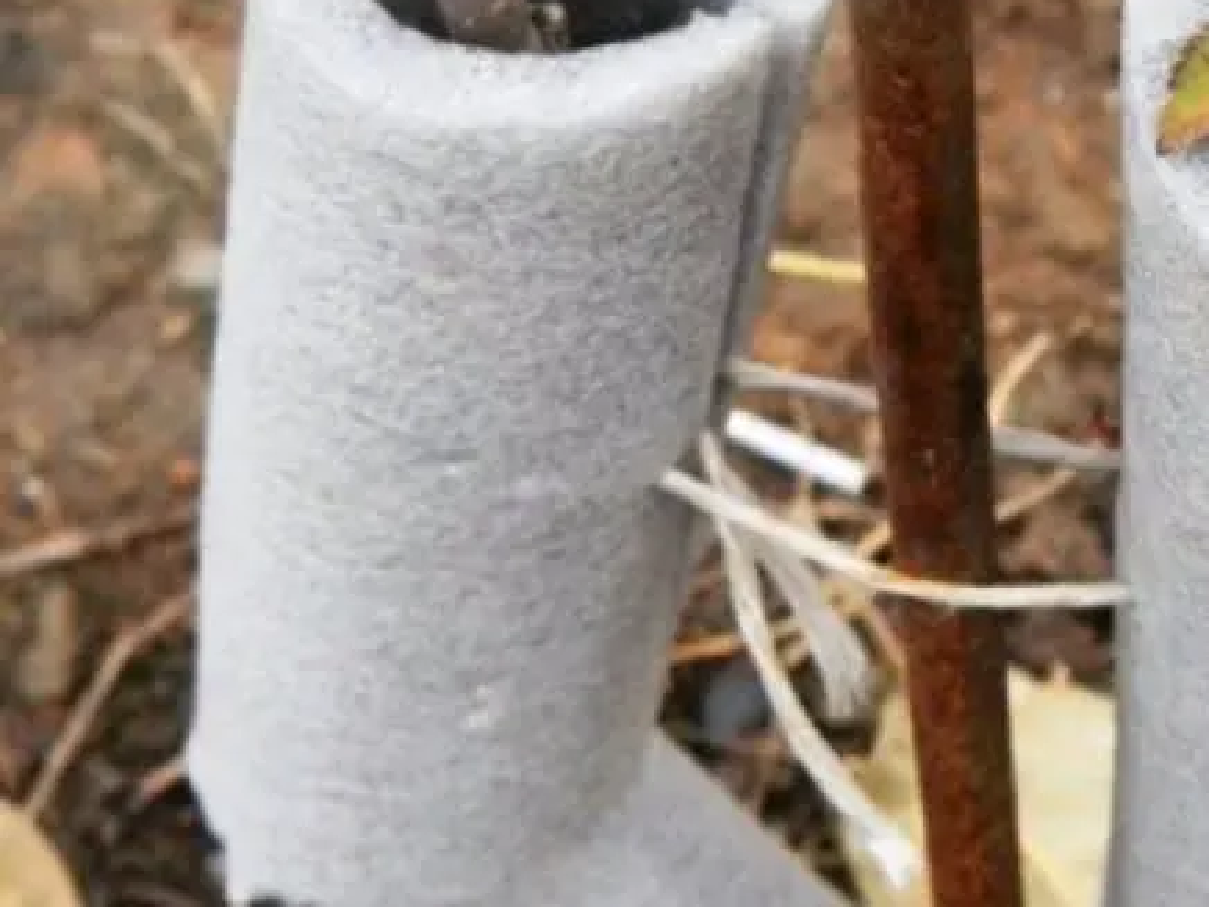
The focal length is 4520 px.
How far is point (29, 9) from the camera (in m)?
0.75
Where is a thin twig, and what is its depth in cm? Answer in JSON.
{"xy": [101, 694], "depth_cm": 66.8}
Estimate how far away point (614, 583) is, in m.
0.50
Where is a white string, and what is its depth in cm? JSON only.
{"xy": [833, 631], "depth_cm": 50.3}
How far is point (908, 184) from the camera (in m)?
0.42
